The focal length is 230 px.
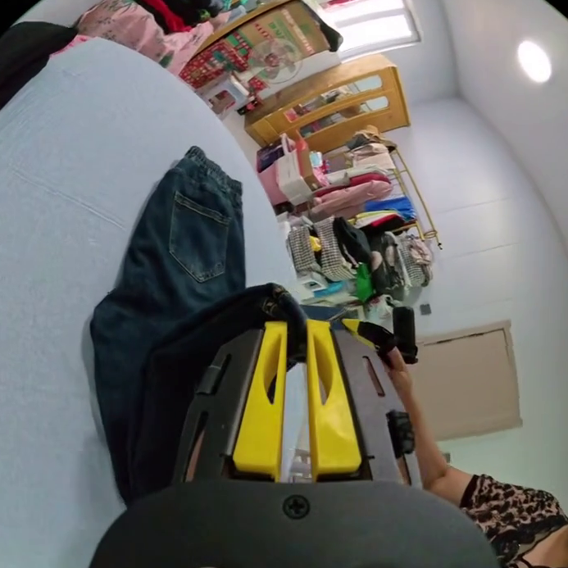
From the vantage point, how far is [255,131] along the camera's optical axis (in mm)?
2885

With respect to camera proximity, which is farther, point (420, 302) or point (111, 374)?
point (420, 302)

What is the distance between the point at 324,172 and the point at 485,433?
3145mm

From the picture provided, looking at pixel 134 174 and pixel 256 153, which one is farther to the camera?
pixel 256 153

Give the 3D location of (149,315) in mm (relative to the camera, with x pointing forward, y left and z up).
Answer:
(299, 192, -38)

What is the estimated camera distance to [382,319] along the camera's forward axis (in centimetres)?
192.4

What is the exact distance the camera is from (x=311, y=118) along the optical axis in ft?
8.89

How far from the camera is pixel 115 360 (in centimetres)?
22.9

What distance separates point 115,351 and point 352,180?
237.8cm

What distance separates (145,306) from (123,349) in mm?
70

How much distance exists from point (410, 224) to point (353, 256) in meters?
0.79

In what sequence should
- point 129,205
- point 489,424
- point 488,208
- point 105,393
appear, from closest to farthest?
1. point 105,393
2. point 129,205
3. point 489,424
4. point 488,208

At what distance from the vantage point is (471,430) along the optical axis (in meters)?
1.41

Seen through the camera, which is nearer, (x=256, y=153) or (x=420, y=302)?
(x=420, y=302)

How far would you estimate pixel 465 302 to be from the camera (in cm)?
182.7

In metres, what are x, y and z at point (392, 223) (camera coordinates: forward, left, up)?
(1.905, -0.936, 0.563)

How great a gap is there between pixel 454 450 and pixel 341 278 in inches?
78.22

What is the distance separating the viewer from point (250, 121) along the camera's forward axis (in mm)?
2899

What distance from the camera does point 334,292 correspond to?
1.91 metres

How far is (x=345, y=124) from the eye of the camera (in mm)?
2791

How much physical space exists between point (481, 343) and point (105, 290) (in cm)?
254.1

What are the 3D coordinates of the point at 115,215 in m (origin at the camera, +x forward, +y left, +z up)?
(0.313, 0.266, 0.121)

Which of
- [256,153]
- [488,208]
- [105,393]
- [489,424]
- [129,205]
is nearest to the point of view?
[105,393]
